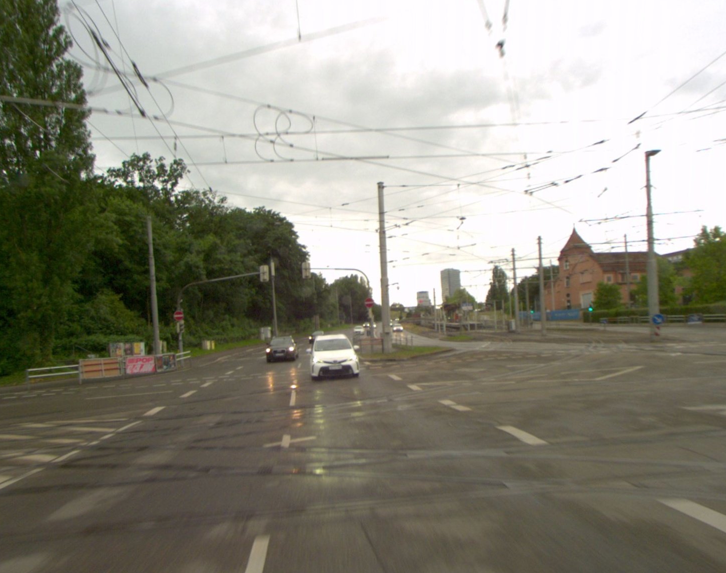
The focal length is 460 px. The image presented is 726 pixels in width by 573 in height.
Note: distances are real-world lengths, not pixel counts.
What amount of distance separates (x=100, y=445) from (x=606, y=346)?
12.4 m

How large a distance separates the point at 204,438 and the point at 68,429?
3.96m

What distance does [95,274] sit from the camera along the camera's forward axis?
38.7 meters

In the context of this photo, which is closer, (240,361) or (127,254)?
(240,361)

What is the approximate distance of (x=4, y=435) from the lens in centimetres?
858

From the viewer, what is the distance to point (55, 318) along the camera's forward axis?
2507 centimetres

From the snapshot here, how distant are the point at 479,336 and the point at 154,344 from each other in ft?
88.8

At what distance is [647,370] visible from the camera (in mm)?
8033

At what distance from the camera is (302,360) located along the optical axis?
2786 cm

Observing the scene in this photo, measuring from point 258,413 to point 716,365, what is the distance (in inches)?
353

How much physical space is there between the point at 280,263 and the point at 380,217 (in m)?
46.3

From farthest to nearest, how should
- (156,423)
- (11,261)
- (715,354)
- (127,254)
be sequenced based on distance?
(127,254) → (11,261) → (715,354) → (156,423)

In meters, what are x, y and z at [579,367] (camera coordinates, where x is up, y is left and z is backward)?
(-1.55, -4.02, -8.71)

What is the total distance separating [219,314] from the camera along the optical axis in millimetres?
54048

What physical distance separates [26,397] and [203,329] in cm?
2960

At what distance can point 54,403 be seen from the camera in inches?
544

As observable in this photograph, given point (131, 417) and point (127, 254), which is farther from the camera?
point (127, 254)

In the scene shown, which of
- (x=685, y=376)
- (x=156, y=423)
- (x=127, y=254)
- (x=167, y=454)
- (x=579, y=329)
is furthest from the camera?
(x=127, y=254)

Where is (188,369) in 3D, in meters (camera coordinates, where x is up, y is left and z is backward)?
(-4.80, 10.14, -25.25)

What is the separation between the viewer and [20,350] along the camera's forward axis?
22.8 m

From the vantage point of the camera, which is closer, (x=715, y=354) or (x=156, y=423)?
(x=156, y=423)

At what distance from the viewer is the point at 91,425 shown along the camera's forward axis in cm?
945

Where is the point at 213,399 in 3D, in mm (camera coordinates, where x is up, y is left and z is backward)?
(-3282, 4392, -12686)
